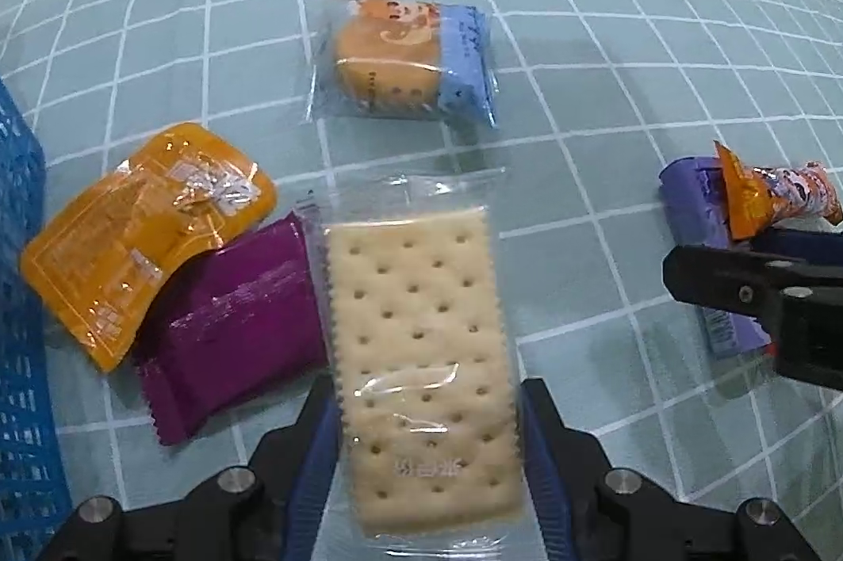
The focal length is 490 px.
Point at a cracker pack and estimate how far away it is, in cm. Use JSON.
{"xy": [427, 365], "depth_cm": 9.8}
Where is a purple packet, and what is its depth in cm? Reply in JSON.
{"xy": [231, 328], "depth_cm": 12.2}
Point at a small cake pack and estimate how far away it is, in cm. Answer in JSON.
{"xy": [402, 59], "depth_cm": 14.9}
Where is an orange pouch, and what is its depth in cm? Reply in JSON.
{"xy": [145, 238], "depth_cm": 12.5}
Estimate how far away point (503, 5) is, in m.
0.192
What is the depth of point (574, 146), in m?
0.166
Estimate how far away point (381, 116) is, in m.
0.162
